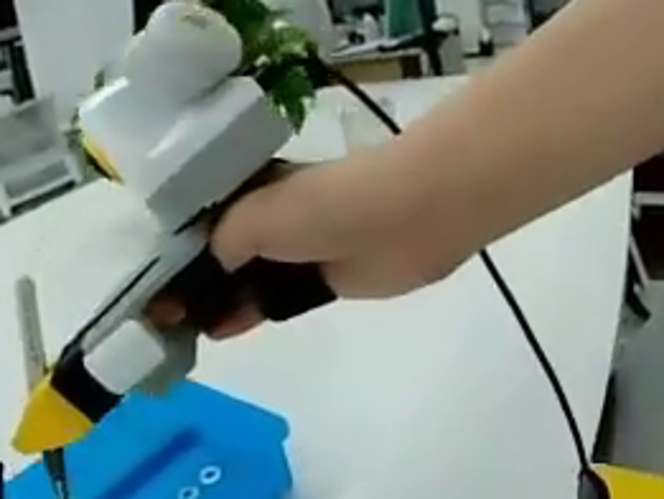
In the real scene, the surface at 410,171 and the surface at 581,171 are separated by 5.8 cm, point to point.
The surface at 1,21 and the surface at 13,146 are 292.2 cm apart.
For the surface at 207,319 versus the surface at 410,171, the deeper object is the surface at 207,319.
